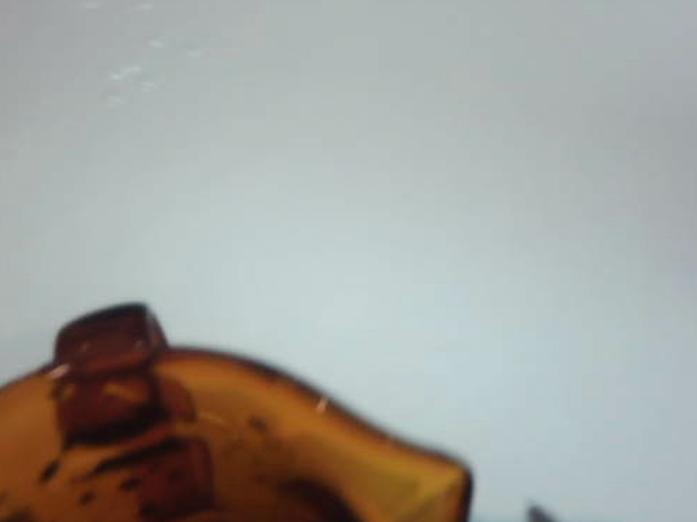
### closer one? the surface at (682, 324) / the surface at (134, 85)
The surface at (682, 324)

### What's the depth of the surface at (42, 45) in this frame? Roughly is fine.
Roughly 21 cm

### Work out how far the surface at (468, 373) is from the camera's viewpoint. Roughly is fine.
Roughly 14 cm

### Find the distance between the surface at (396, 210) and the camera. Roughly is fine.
Roughly 16 cm

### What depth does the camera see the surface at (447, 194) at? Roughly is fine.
Roughly 17 cm

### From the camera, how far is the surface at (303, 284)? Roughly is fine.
Roughly 15 cm

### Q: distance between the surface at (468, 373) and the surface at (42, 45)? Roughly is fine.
Roughly 17 cm

